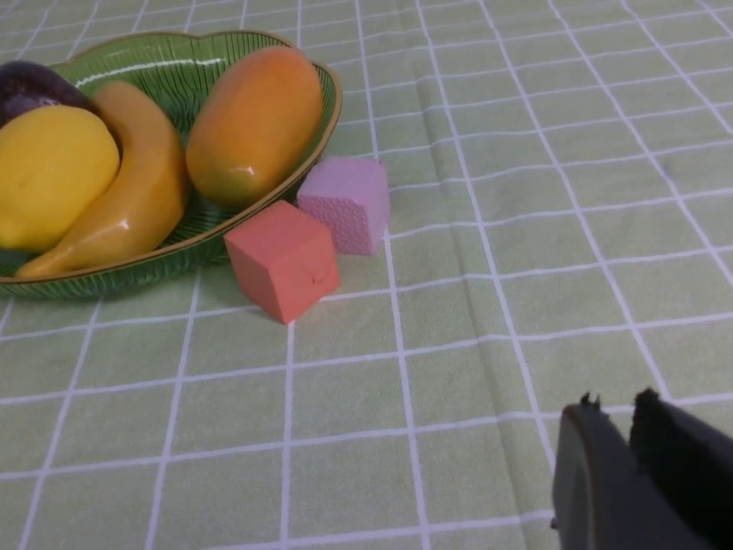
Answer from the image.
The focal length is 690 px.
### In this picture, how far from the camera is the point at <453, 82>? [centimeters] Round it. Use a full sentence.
Looking through the camera, the point at <453, 82> is about 46 centimeters away.

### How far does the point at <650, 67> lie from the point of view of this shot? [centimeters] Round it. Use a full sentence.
The z-distance from the camera to the point at <650, 67> is 44 centimeters.

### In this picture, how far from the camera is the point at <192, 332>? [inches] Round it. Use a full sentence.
The point at <192, 332> has a depth from the camera of 12 inches.

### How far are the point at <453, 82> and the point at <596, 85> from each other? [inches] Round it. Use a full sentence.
The distance separating the point at <453, 82> and the point at <596, 85> is roughly 3 inches.

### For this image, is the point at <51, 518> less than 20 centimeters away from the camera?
No.

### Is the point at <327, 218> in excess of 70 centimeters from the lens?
No.

